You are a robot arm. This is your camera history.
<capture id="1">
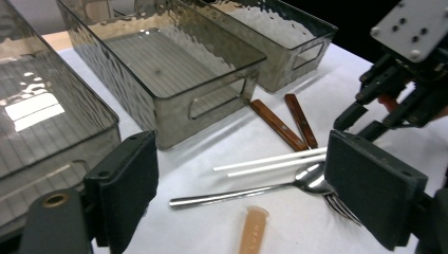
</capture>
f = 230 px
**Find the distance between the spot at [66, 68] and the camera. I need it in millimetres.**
~214 millimeters.

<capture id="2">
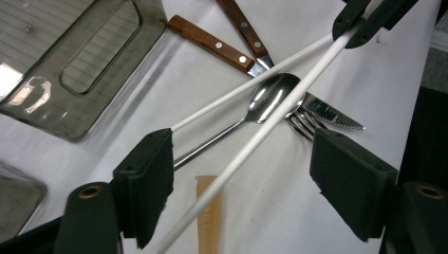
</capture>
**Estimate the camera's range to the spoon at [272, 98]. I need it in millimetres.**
~186 millimeters.

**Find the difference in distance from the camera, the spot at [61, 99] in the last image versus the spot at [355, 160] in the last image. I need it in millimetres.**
~86 millimeters.

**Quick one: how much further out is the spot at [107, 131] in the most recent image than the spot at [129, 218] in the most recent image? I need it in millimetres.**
~134 millimeters.

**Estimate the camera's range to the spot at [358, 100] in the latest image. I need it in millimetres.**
~202 millimeters.

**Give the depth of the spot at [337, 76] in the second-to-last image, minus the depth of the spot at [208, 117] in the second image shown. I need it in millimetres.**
227 millimeters.

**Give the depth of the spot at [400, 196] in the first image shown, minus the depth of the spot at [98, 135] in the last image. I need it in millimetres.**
-136 millimeters.

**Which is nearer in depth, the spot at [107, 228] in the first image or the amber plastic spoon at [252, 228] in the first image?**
The spot at [107, 228] in the first image.

